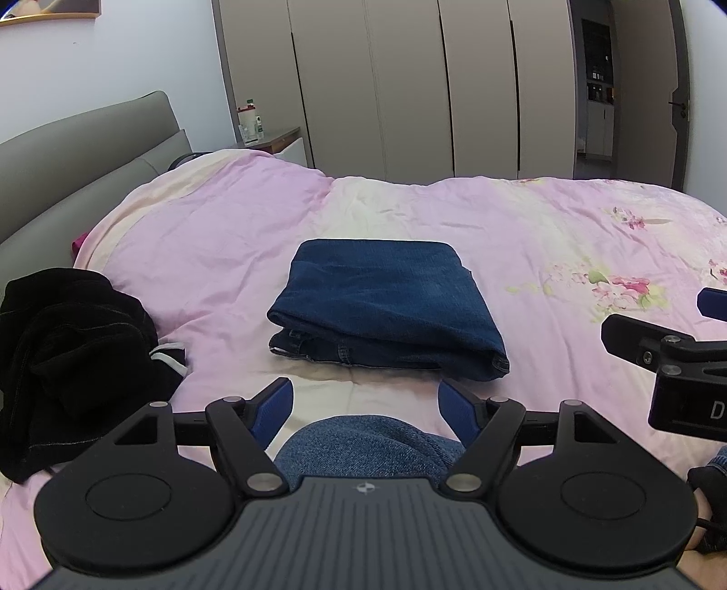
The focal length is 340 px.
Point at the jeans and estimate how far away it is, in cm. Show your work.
Location: (382, 304)
Edges: (282, 291), (490, 315)
Apparent size = sqrt((490 - 282)^2 + (315 - 291)^2) = 209 px
True size ≈ 27.0 cm
Depth = focal length * true size / apparent size = 340 * 27.0 / 209 = 43.9 cm
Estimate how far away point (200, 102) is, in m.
1.40
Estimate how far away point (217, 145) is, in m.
1.61
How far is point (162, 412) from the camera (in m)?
0.08
